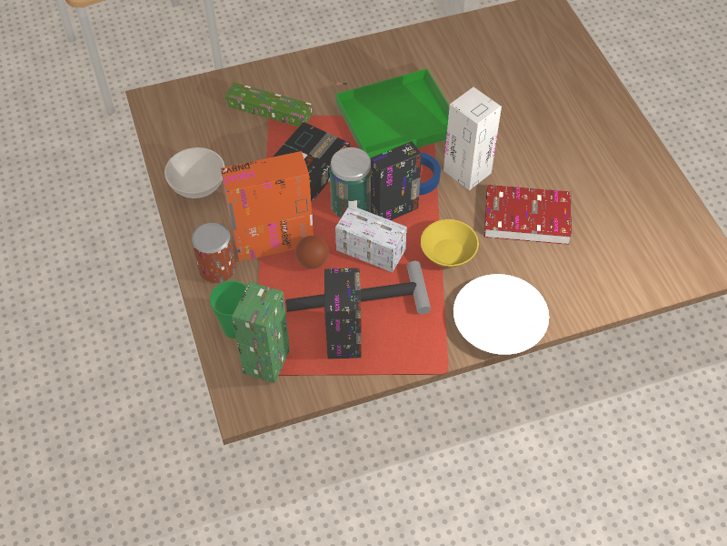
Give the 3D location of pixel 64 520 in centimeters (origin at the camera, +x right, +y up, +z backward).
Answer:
(-72.7, -60.3, -247.2)

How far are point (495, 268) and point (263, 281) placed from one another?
46.8 cm

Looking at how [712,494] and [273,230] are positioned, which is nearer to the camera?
[273,230]

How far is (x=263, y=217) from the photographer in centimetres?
196.0

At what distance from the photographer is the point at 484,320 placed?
6.462 feet

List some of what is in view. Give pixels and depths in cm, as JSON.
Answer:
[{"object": "can", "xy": [214, 252], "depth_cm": 193.9}]

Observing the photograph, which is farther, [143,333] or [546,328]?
[143,333]

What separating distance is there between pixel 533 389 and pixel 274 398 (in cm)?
100.7

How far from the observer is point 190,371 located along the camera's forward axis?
8.885ft

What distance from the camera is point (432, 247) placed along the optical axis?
206.5 cm

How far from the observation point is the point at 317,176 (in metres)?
2.127

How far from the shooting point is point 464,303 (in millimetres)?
1981

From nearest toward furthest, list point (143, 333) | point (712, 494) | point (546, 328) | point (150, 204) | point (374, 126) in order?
point (546, 328)
point (374, 126)
point (712, 494)
point (143, 333)
point (150, 204)

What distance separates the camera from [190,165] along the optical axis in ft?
7.160

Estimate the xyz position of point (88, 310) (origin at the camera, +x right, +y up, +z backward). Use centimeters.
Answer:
(-76.4, -10.5, -282.0)

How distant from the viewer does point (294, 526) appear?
8.078 feet

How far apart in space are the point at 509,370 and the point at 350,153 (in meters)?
0.936

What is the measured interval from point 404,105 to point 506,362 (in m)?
0.805
